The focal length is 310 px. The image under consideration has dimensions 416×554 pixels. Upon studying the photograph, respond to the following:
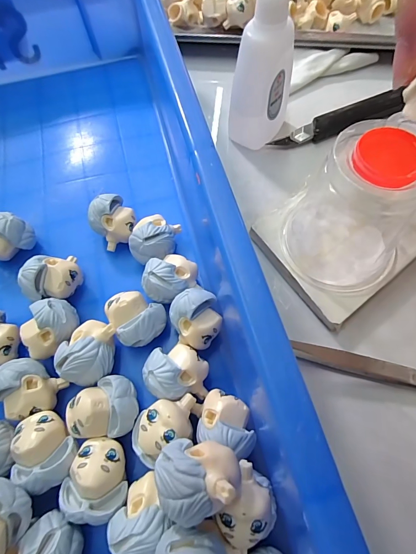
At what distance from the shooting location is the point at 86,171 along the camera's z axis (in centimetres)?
20.5

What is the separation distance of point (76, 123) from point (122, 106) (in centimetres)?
3.5

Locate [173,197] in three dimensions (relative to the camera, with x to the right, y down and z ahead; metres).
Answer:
(-0.021, -0.049, 0.193)

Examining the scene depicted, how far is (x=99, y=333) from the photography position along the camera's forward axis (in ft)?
0.461

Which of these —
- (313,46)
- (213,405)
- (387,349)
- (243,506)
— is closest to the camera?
(243,506)

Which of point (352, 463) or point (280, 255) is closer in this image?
point (352, 463)

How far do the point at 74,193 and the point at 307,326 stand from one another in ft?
0.523

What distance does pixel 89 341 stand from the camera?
137 millimetres

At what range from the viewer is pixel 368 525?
123 millimetres

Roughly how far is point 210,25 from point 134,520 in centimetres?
30.8

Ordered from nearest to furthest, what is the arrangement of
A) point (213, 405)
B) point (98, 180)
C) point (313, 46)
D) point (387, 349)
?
1. point (213, 405)
2. point (387, 349)
3. point (98, 180)
4. point (313, 46)

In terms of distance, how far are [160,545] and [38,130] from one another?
0.807 feet

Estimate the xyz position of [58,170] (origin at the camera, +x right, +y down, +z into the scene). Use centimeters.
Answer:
(-9.8, -7.0, 20.6)

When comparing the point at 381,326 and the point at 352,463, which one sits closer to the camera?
the point at 352,463

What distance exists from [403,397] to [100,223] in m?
0.171

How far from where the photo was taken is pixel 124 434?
128 millimetres

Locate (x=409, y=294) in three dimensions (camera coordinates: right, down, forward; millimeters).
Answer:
(108, 9, 169)

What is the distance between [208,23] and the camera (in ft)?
0.787

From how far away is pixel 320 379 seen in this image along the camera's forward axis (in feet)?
0.494

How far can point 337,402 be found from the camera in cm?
14.6

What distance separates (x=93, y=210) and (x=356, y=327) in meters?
0.149

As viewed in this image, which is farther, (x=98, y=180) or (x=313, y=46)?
(x=313, y=46)

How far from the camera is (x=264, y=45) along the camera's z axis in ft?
0.529
